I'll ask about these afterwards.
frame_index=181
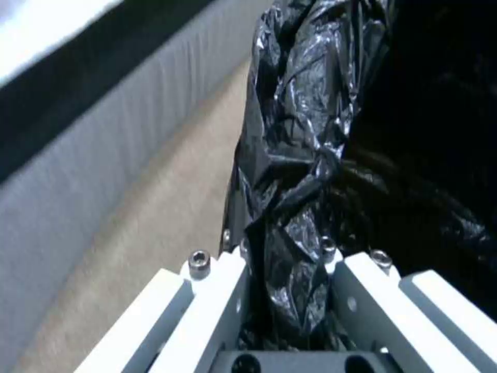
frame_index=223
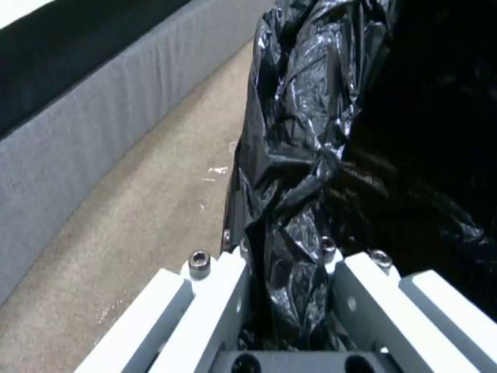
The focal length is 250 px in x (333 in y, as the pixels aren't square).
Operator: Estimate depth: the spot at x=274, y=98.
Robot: 0.118 metres
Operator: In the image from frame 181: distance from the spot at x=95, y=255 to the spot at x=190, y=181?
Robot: 0.211 metres
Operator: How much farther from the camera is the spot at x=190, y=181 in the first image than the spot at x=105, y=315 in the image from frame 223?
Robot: 0.162 metres
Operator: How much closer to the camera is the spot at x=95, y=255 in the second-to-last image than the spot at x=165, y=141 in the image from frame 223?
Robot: 0.149 metres
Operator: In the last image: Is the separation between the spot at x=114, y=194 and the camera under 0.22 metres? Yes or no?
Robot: no
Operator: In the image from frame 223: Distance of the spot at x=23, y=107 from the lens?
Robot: 0.303 metres
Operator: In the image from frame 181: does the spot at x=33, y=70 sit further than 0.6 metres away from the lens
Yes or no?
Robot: no
